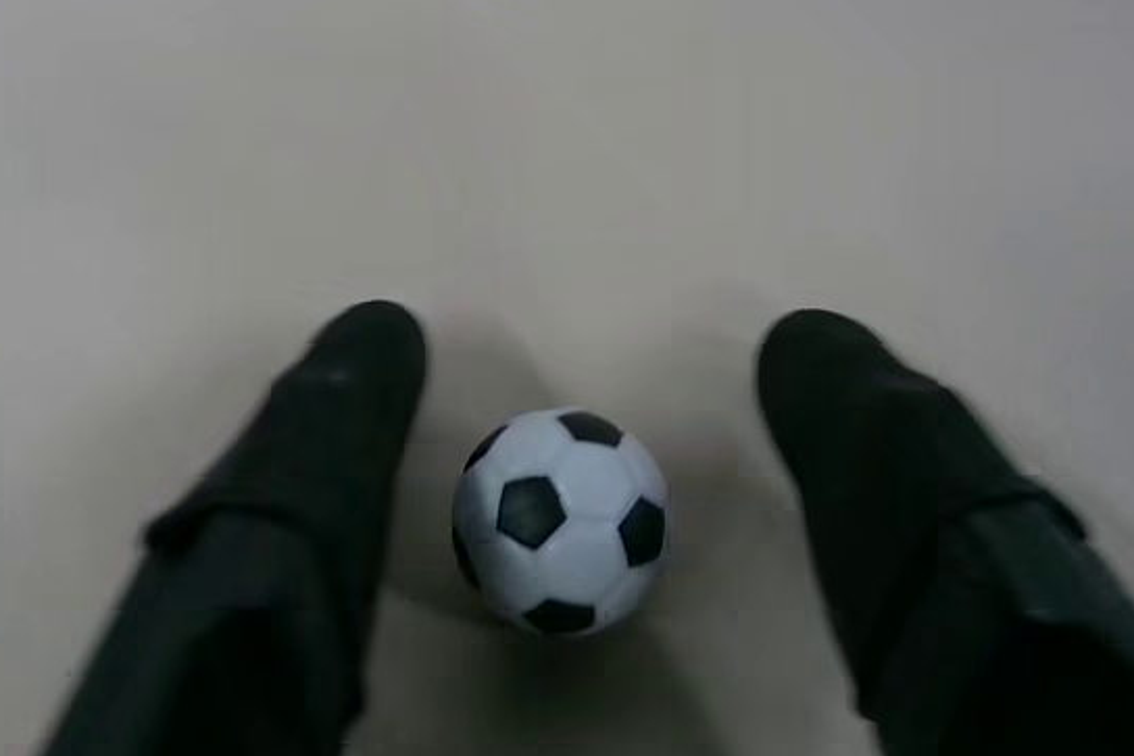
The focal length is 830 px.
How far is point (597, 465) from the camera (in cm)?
8.7
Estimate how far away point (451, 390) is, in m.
0.10
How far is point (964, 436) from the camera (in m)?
0.07
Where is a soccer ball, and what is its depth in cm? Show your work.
Location: (557, 523)
Edge pixels: (559, 411), (559, 634)
Apparent span = 634 − 411 = 223 px
Physical span ≈ 2.4 cm
Depth = focal length × physical span / apparent span = 830 × 2.4 / 223 = 8.9 cm
